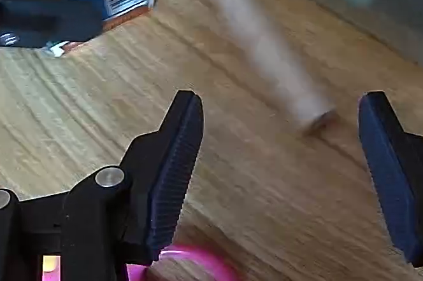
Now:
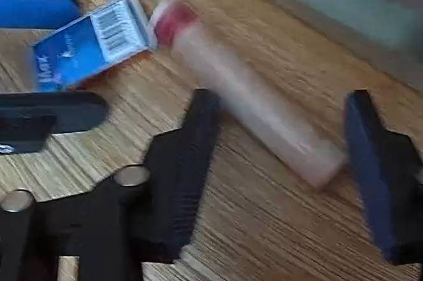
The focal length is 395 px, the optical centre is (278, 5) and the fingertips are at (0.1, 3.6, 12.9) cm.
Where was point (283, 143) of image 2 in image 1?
[269, 87]
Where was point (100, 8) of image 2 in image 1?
out of view
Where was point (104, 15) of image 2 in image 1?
out of view
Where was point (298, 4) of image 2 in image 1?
out of view
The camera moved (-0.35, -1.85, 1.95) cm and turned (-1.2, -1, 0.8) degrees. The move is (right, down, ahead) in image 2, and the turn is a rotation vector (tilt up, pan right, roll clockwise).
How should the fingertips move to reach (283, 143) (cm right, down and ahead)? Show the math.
Same point in image 1: (269, 87)
Lens distortion: too large to triangulate
Estimated depth ~ 12.0 cm
Right of the camera ~ 0.2 cm
Down from the camera ~ 4.4 cm
From the fingertips = (right, down, depth) - fingertips = (0.2, 4.4, 12.0) - (0.1, 3.6, 12.9) = (0.1, 0.8, -0.9) cm
Is that point where the fingertips would close? yes
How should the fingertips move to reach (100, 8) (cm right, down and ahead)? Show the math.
Same point in image 1: out of view, so can't triangulate
Estimated depth ~ 14.7 cm
Right of the camera ~ -7.1 cm
Down from the camera ~ 0.1 cm
From the fingertips = (right, down, depth) - fingertips = (-7.1, 0.1, 14.7) - (0.1, 3.6, 12.9) = (-7.2, -3.5, 1.8) cm
Is that point where the fingertips would close? no
